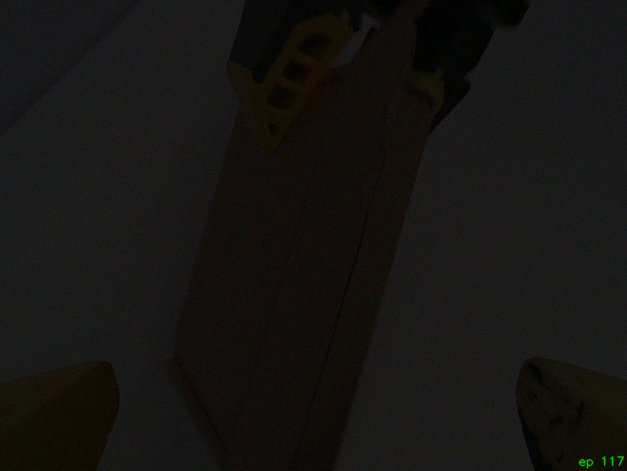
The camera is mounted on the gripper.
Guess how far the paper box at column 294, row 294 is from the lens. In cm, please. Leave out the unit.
12.7

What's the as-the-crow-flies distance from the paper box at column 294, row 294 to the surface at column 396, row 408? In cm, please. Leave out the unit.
15.6

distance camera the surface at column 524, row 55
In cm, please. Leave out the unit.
37.0

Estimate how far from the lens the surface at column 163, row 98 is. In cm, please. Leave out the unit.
42.4

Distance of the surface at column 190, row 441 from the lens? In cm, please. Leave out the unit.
25.3

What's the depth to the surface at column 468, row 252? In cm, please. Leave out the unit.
28.5

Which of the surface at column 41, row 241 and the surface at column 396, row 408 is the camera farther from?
surface at column 41, row 241

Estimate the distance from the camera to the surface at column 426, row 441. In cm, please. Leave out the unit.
23.3

